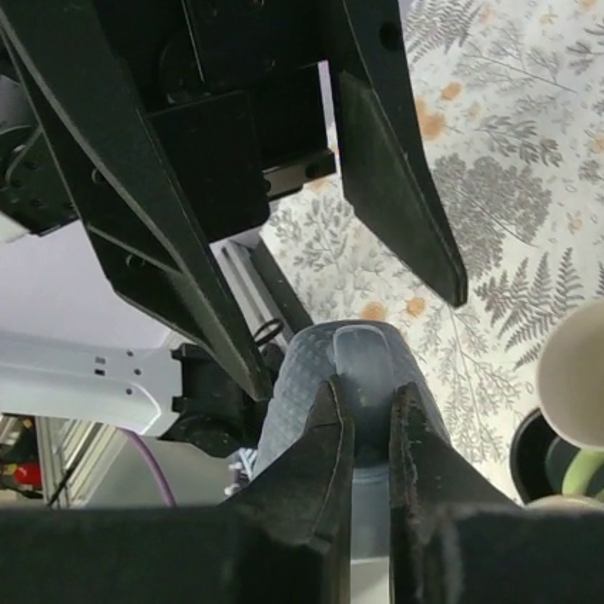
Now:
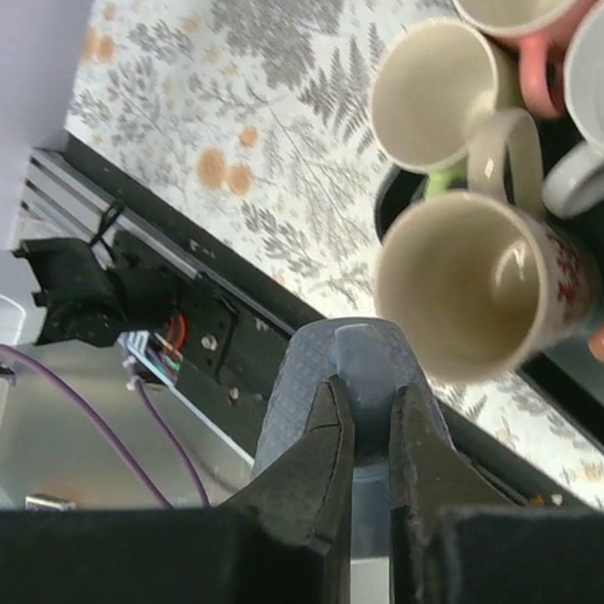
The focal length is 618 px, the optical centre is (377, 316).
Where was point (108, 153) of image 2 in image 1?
[287, 270]
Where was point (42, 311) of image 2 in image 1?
[175, 415]
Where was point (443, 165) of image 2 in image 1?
[600, 452]
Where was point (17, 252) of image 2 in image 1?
[175, 353]
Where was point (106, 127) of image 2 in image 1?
[293, 246]
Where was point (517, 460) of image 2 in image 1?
out of view
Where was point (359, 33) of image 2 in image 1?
[553, 251]
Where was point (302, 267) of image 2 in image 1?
hidden
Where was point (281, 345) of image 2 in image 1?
hidden
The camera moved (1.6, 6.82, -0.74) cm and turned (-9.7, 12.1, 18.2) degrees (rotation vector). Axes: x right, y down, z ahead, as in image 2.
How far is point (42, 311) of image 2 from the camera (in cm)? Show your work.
In image 1: (175, 415)
Lens distortion: small
Without the rotation = (175, 415) rotated by (9.7, -12.1, -18.2) degrees = (55, 399)
Disparity in y = 399 - 311 = 88 px
Pixels from centre = 399 - 316 = 83 px
Depth = (focal length × move down - pixels from centre × move ahead) / disparity = (618 × 6.82 - 83 × (-0.74)) / 88 = (4214.76 - (-61.42)) / 88 = 4276.18 / 88 = 48.6 cm
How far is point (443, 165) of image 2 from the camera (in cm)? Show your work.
In image 1: (600, 452)
Lens distortion: small
Without the rotation = (600, 452) rotated by (9.7, -12.1, -18.2) degrees = (474, 291)
Disparity in y = 291 - 165 = 126 px
Pixels from centre = 291 - 316 = -25 px
Depth = (focal length × move down - pixels from centre × move ahead) / disparity = (618 × 6.82 - (-25) × (-0.74)) / 126 = (4214.76 - 18.5) / 126 = 4196.26 / 126 = 33.3 cm
